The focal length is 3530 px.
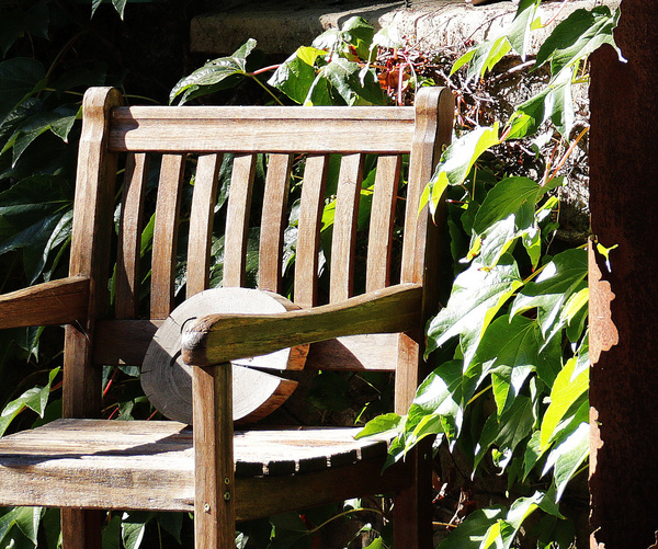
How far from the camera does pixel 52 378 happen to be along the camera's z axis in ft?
24.9

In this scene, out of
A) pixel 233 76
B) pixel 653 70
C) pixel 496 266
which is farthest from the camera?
pixel 233 76

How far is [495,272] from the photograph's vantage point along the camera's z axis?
5876mm

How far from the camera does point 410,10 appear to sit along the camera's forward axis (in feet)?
24.4

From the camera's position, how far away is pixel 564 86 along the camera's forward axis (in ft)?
18.1

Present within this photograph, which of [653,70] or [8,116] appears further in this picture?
[8,116]

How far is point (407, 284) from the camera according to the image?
20.8ft

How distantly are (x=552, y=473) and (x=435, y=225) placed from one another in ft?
1.83

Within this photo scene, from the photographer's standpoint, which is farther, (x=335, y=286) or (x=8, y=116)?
(x=8, y=116)

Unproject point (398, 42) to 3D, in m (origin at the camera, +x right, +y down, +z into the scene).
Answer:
(0.14, -0.46, 7.04)

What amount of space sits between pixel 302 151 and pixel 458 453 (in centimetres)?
76

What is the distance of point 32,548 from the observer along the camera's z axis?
730 cm

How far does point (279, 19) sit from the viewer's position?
7.80 m

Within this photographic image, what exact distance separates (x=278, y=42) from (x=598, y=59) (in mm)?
2773

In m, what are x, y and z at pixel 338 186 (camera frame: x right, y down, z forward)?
(0.02, -0.16, 6.59)

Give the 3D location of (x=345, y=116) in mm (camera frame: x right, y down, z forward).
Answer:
(32, -293, 6558)

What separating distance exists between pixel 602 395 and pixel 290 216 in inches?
85.0

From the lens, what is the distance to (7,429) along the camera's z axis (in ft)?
24.7

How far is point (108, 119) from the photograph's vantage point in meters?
7.03

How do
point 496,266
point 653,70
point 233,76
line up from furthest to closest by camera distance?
point 233,76 > point 496,266 > point 653,70

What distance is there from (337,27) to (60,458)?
189cm

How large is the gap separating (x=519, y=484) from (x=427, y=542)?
37 centimetres

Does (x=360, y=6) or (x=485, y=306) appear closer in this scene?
(x=485, y=306)
